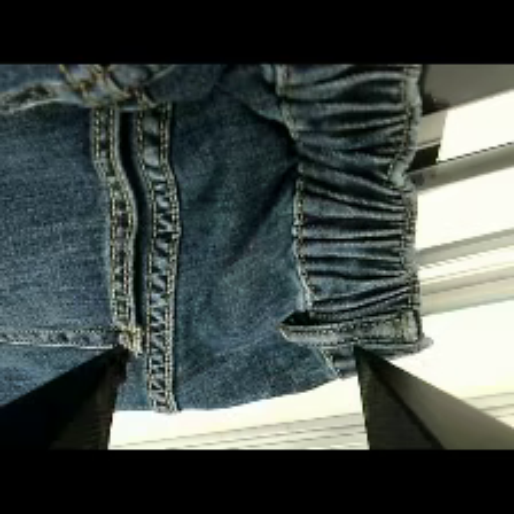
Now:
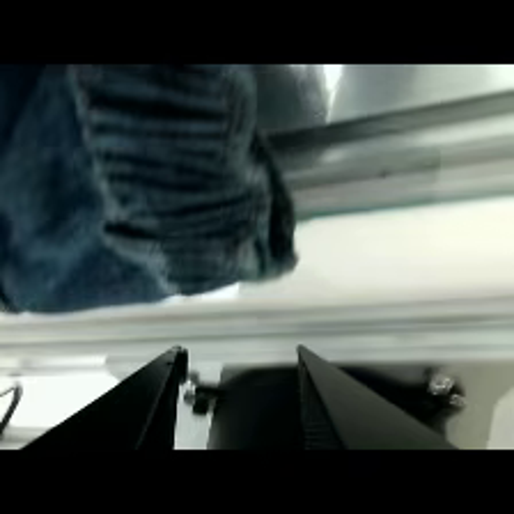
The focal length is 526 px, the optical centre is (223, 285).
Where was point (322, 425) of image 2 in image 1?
on the gripper
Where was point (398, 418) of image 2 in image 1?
on the gripper
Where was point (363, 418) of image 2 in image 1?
on the gripper
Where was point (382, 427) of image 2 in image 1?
on the gripper
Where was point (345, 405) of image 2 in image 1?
on the gripper
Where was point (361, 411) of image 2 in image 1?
on the gripper
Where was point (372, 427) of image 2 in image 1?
on the gripper
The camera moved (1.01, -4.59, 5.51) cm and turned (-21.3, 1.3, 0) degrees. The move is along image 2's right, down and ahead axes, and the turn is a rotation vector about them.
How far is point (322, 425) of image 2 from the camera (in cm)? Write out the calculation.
In image 1: it moves with the camera, so can't triangulate
Depth ≈ 13.5 cm
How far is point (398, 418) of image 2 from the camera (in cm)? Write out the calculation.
In image 1: it moves with the camera, so can't triangulate
Depth ≈ 11.5 cm
